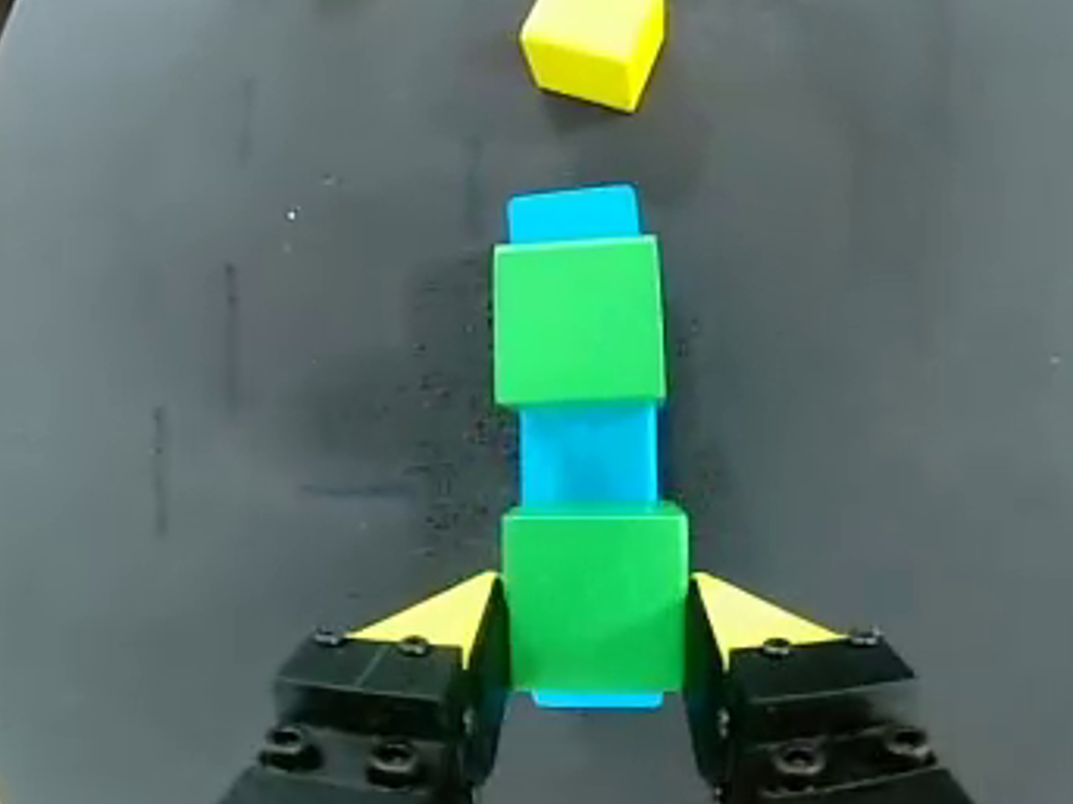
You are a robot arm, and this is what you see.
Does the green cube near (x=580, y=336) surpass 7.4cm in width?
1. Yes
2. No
2. No
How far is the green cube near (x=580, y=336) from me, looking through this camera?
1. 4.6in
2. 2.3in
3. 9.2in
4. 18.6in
1. 4.6in
